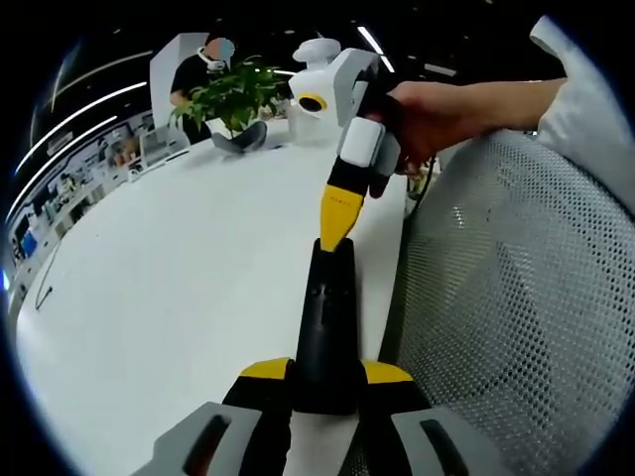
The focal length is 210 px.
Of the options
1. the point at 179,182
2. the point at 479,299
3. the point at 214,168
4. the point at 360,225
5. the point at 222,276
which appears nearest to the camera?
the point at 479,299

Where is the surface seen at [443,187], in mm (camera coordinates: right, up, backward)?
(124, 73, -194)

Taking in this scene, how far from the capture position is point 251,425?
0.048 metres

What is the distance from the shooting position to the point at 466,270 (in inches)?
5.26

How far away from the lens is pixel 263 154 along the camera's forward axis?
19.74 inches

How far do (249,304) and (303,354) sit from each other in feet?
0.241

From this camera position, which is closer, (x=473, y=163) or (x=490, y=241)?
(x=490, y=241)

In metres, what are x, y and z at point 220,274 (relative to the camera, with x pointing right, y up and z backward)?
(-0.104, -0.018, -0.185)

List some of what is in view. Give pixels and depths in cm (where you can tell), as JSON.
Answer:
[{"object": "long black remote control", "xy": [324, 328], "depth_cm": 12.1}, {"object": "broad white desk", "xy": [149, 297], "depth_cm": 15.7}, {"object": "grey perforated mesh chair", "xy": [516, 297]}, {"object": "white table", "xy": [169, 268], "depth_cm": 18.9}, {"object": "plant", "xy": [233, 94], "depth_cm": 43.4}]

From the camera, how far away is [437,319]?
141mm

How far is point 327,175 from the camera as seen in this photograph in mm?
364

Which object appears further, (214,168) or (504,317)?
(214,168)

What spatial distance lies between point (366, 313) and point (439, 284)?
6.6 centimetres

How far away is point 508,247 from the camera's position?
101mm

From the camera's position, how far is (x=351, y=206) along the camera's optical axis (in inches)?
5.48

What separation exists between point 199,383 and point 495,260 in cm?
22.1

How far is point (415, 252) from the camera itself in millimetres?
206

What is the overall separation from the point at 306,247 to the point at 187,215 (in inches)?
8.54
